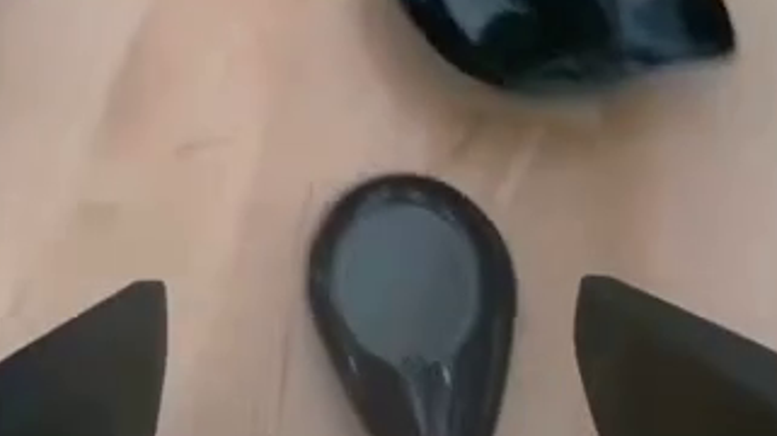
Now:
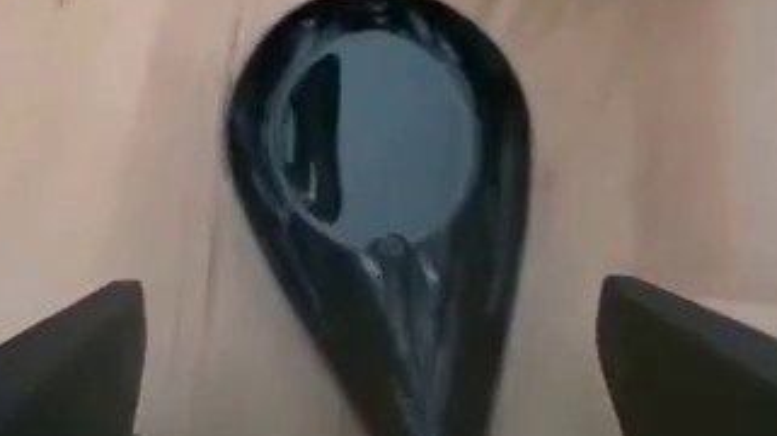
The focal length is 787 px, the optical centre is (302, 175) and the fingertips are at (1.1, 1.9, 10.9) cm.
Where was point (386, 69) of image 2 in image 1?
[420, 235]
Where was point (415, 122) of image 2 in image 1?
[437, 275]
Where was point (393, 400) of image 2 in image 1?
out of view
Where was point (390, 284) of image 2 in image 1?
[416, 389]
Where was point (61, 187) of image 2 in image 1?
[178, 298]
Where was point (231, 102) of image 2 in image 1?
[309, 249]
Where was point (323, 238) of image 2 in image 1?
[370, 354]
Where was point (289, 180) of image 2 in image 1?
[349, 310]
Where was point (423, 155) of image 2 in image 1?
[444, 302]
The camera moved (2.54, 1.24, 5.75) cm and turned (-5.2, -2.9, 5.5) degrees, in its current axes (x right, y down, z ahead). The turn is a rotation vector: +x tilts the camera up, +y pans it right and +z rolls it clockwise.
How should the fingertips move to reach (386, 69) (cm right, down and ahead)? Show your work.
In image 1: (420, 235)
Lens distortion: small
Without the rotation = (420, 235) rotated by (5.2, 2.9, -5.5) degrees = (463, 150)
Parallax in y = 150 - 69 = 81 px
Pixels from centre = 150 - 175 = -25 px
Depth = (focal length × move down - pixels from centre × move ahead) / parallax = (787 × 1.24 - (-25) × 5.75) / 81 = (975.88 - (-143.75)) / 81 = 1119.63 / 81 = 13.8 cm
Right of the camera = (x - centre x) × depth / focal length = (386 - 302) × 13.8 / 787 = 1.5 cm
Down from the camera = (y - centre y) × depth / focal length = (69 - 175) × 13.8 / 787 = -1.9 cm
From the fingertips = (right, down, depth) - fingertips = (1.5, -1.9, 13.8) - (1.1, 1.9, 10.9) = (0.4, -3.8, 2.9) cm
Is that point where the fingertips would close? no
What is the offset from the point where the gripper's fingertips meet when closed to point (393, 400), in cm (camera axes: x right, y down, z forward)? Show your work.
In image 1: out of view, so can't triangulate
Estimated depth ≈ 10.2 cm
Right of the camera = (x - centre x) × depth / focal length = (393 - 302) × 10.2 / 787 = 1.2 cm
Down from the camera = (y - centre y) × depth / focal length = (400 - 175) × 10.2 / 787 = 2.9 cm
From the fingertips = (right, down, depth) - fingertips = (1.2, 2.9, 10.2) - (1.1, 1.9, 10.9) = (0.1, 1.0, -0.7) cm
Is that point where the fingertips would close? yes
